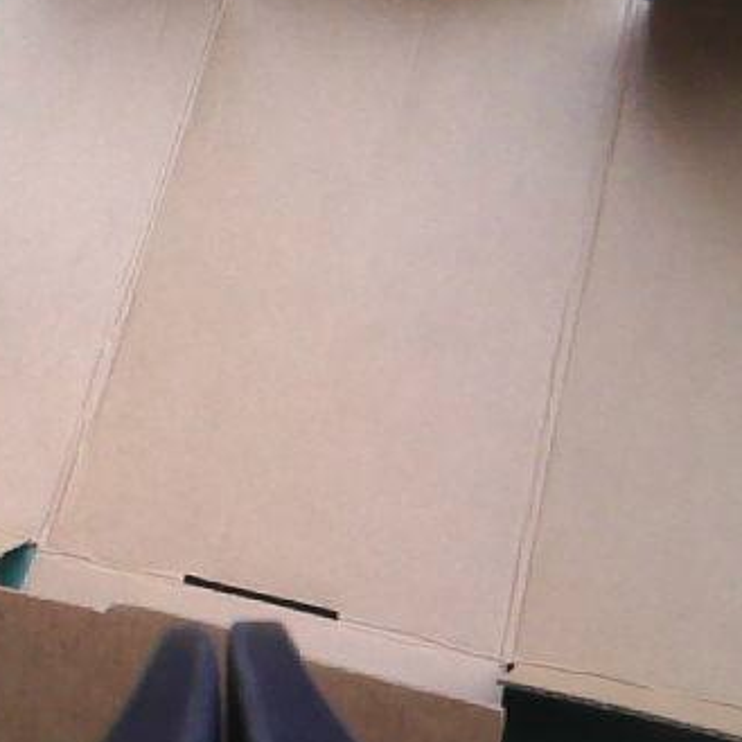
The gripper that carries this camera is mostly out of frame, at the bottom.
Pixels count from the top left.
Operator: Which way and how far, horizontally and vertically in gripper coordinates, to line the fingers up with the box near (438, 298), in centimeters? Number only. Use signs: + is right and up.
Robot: 8.4, -3.4
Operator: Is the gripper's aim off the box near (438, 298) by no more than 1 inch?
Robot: nope
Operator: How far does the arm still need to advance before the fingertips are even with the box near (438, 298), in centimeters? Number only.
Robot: 29.7
